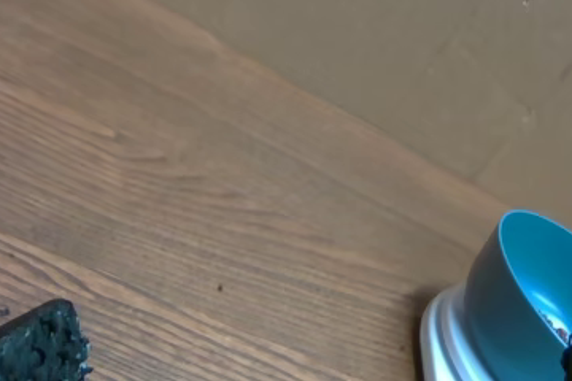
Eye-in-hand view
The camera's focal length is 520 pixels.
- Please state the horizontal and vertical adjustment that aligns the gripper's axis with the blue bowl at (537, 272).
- Right 16.6 centimeters / down 20.7 centimeters
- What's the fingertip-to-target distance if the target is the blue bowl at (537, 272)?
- Approximately 37.5 centimeters
